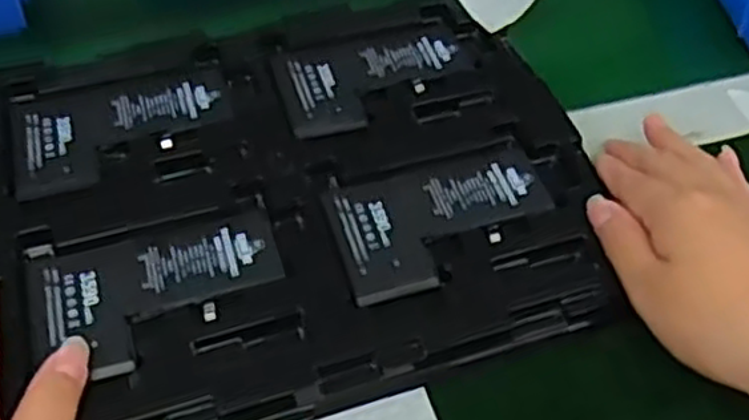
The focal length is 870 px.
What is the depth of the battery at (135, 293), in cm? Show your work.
Opposite edges: (29, 327), (284, 271)
Real size ~ 10.7 cm
Apparent size = sqrt((284 - 29)**2 + (327 - 271)**2) = 261 px
Distance = focal length * real size / apparent size = 870 * 10.7 / 261 = 35.7 cm
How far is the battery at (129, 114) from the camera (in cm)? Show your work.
Opposite edges: (13, 154), (230, 104)
Real size ~ 10.7 cm
Apparent size = sqrt((230 - 13)**2 + (154 - 104)**2) = 223 px
Distance = focal length * real size / apparent size = 870 * 10.7 / 223 = 41.7 cm
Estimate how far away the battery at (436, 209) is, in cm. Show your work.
Opposite edges: (340, 253), (549, 194)
Real size ~ 9.8 cm
Apparent size = sqrt((549 - 340)**2 + (253 - 194)**2) = 217 px
Distance = focal length * real size / apparent size = 870 * 9.8 / 217 = 39.3 cm
